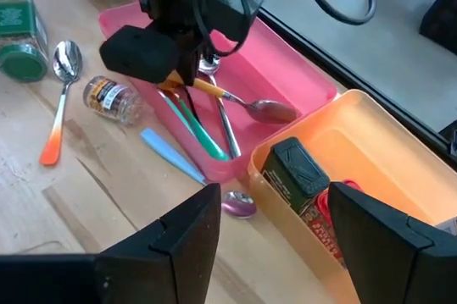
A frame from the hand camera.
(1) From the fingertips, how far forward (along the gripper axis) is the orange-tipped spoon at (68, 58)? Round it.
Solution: approximately 26 cm
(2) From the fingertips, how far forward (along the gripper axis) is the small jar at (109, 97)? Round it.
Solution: approximately 20 cm
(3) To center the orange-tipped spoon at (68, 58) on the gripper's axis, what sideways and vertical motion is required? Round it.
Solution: left by 24 cm and up by 4 cm
